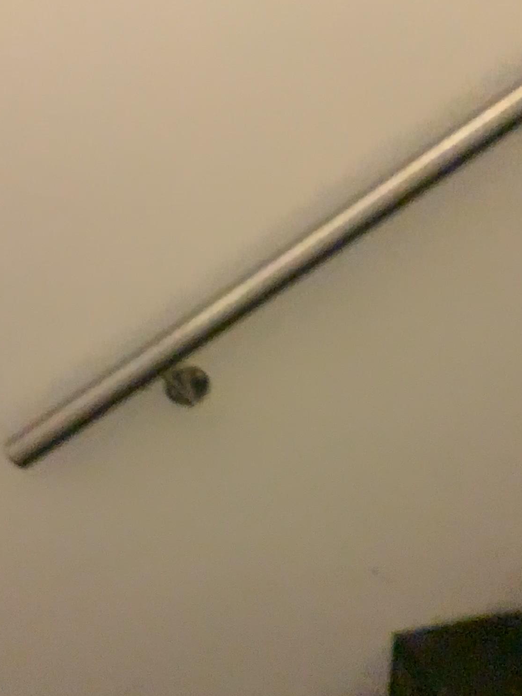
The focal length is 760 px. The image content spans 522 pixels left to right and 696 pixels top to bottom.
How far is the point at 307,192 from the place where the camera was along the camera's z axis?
0.94 m

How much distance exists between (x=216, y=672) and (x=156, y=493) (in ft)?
1.31

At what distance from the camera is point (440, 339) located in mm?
1079

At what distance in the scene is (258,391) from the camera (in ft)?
3.45

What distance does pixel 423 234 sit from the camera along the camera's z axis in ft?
3.29

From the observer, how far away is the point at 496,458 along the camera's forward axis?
1216 millimetres

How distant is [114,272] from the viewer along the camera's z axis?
0.93 meters

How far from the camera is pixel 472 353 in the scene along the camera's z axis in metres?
1.10

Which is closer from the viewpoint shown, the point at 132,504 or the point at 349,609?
the point at 132,504

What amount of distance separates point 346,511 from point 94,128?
2.24 feet

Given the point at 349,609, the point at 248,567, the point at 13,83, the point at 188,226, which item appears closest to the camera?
the point at 13,83

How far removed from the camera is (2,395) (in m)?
0.96

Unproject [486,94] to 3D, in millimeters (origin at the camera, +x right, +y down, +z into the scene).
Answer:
(271, -305, 918)

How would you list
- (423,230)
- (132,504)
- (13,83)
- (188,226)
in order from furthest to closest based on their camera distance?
(132,504)
(423,230)
(188,226)
(13,83)

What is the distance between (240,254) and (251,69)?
0.72ft

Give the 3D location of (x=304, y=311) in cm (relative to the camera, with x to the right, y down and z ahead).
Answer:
(6, -5, 102)

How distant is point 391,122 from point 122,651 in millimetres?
894

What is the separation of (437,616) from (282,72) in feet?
3.19

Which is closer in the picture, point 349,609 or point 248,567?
point 248,567

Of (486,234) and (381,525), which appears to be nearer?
(486,234)

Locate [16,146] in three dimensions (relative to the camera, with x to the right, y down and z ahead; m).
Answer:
(-0.27, -0.22, 0.84)

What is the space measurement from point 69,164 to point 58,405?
29 centimetres

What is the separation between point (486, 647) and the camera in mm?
1283
